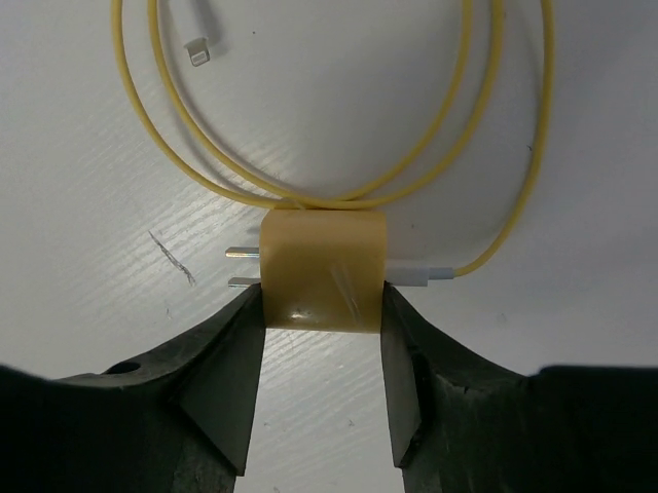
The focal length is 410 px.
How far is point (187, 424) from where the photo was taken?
0.07 m

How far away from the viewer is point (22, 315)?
0.17 metres

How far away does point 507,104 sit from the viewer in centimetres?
13.3

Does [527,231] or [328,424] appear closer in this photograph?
[527,231]

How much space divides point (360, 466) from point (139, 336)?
0.12m

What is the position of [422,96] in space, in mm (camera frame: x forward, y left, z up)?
(134, -28, 49)

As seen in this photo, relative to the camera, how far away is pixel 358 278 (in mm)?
133

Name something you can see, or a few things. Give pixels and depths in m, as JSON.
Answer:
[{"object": "yellow plug", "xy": [324, 270], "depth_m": 0.133}]

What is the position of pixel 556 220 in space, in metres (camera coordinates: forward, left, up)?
(0.147, -0.080, 0.009)

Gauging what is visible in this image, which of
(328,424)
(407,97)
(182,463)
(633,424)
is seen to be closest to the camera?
(633,424)

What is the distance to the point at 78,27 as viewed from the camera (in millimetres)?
131

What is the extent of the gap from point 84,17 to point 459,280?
160 millimetres

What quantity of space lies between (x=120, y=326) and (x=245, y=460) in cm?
9.2

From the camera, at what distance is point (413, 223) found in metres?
0.15

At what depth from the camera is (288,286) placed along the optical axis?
13.5cm

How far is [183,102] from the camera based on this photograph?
138 mm

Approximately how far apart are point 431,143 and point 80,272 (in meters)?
0.15

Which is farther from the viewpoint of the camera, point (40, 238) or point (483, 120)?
point (40, 238)
